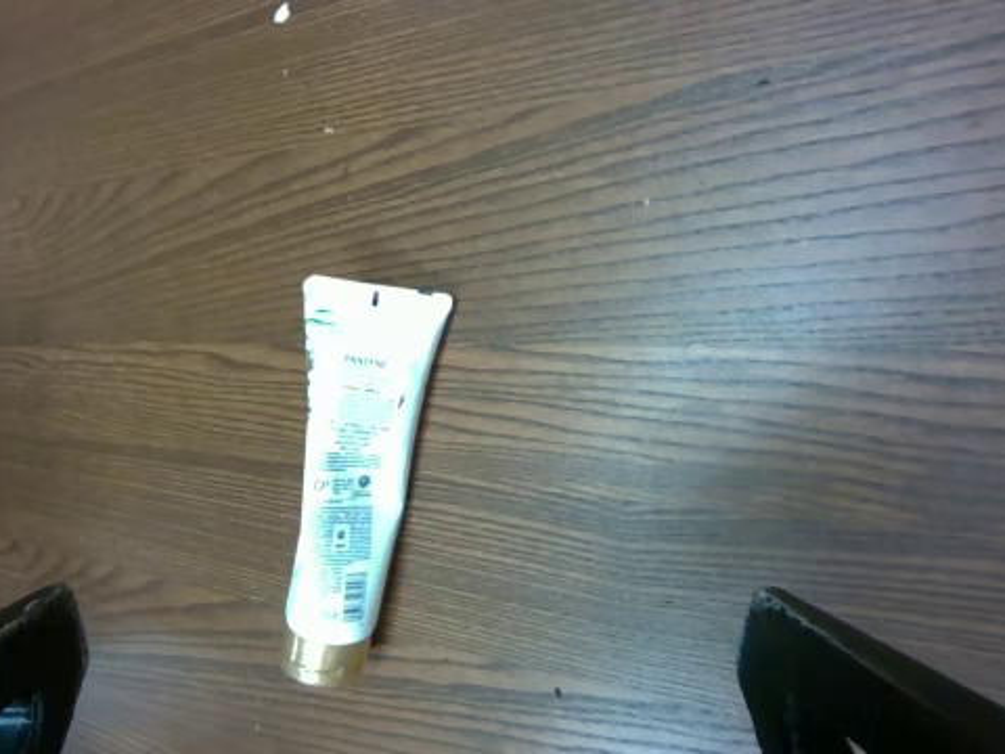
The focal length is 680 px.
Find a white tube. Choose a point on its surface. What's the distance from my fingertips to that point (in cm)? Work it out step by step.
Where the fingertips would meet: at (406, 623), depth ≈ 9.5 cm
White tube: at (375, 325), depth ≈ 35.4 cm
Ahead = object depth − fingertip depth = 35.4 − 9.5 = 25.9 cm
Right of the fingertips ≈ -1.7 cm
Down from the fingertips ≈ -6.0 cm
Distance = √(ahead² + right² + down²) = √(25.9² + (-1.7)² + (-6.0)²) = 26.6 cm
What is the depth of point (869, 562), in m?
0.273
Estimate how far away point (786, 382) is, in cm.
28.8
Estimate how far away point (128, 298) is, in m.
0.491
